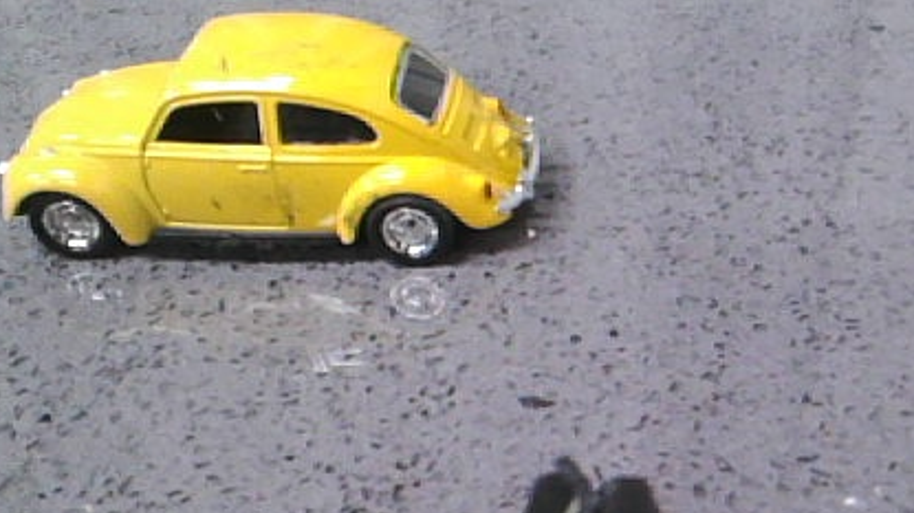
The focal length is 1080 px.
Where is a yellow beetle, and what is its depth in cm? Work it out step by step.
Position in the image: (274, 142)
Edges: (28, 132), (539, 143)
Apparent size = √((539 − 28)² + (143 − 132)²) = 511 px
Physical size ≈ 10.8 cm
Depth = focal length × physical size / apparent size = 1080 × 10.8 / 511 = 22.8 cm
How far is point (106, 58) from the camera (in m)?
0.306
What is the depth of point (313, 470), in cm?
18.3
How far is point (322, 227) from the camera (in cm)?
22.6
